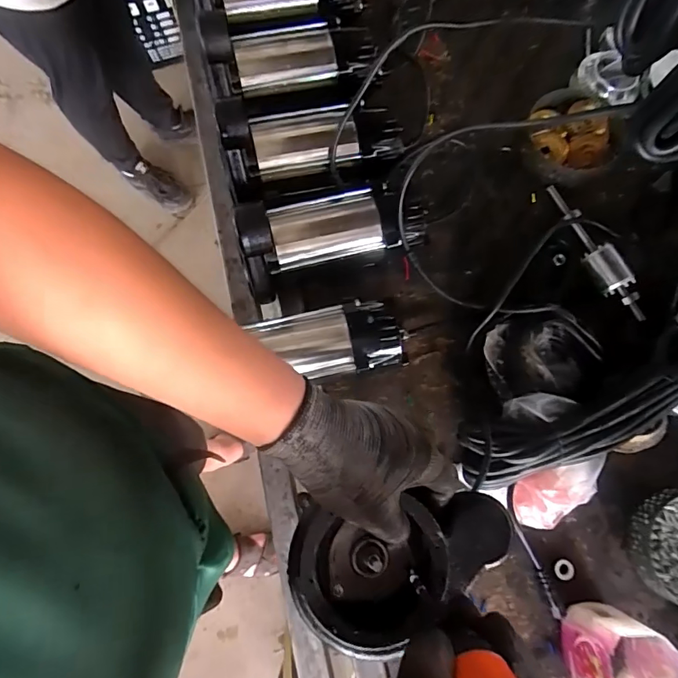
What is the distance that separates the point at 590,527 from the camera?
1.847 ft

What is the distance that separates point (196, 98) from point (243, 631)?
1.27 m

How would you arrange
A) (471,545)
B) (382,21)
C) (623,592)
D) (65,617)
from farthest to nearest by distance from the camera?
(382,21) > (623,592) > (471,545) > (65,617)

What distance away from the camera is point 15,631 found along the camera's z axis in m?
0.20

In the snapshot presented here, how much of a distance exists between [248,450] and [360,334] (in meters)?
0.86

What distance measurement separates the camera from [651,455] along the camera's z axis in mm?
583

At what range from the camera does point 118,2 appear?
1.18 meters

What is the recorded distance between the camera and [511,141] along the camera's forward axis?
26.50 inches

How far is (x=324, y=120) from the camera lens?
0.59 m

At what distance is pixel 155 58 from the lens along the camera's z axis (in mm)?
1541

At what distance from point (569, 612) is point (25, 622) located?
0.55 m

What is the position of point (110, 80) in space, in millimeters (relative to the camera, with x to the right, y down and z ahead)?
(-651, -737, 1304)

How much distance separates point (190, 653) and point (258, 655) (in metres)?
0.20

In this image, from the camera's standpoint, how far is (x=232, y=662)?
125.9 cm

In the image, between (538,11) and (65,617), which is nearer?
(65,617)

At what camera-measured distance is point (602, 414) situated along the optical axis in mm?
505

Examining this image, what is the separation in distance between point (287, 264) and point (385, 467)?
0.32m

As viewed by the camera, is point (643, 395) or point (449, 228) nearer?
point (643, 395)

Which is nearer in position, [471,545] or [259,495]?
[471,545]

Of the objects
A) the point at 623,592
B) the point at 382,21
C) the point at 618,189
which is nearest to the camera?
the point at 623,592

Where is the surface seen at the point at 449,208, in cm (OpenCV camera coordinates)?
(15.9, -18.8, 66.0)

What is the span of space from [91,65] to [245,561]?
1.26 metres

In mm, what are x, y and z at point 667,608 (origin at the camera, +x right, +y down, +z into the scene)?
(395, 323, 548)
